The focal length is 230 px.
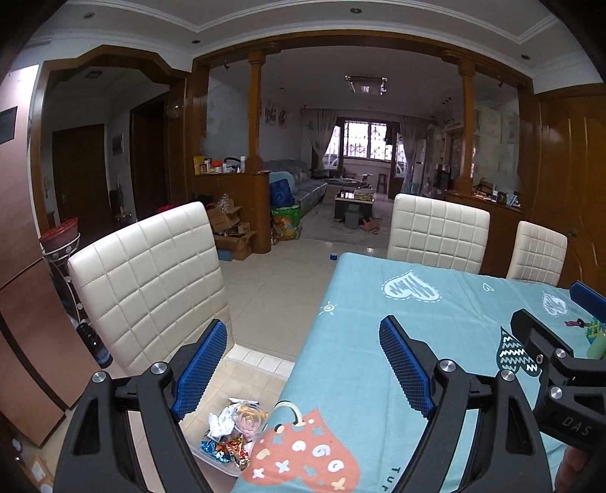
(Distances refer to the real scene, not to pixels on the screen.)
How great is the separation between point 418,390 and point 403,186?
18.847 ft

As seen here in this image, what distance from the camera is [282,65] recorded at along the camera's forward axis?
2.558 meters

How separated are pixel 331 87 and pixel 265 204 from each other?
9.873ft

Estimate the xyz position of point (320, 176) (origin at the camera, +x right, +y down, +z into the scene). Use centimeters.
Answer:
(40.7, -193.8, 533.1)

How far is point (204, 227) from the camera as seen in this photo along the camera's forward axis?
0.561 m

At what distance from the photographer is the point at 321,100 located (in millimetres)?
4367

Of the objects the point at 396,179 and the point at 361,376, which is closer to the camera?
the point at 361,376

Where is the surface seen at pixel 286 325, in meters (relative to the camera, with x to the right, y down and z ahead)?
(-0.120, 0.452, 1.521)

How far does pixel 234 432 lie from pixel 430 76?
13.266ft

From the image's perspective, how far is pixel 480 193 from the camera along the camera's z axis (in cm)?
171.4

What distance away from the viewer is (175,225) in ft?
1.596

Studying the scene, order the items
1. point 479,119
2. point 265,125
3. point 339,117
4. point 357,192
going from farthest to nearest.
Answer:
point 339,117 > point 265,125 > point 357,192 > point 479,119

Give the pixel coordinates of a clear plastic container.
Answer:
[206,457]

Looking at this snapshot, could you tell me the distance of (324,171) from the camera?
5.320 m

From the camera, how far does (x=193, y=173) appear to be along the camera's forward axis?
2284 mm

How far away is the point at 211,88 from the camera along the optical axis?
2076 mm

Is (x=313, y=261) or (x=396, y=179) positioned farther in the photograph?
(x=396, y=179)

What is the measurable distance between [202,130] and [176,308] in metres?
2.481

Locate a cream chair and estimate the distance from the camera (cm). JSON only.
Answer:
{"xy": [151, 280], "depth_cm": 42.8}
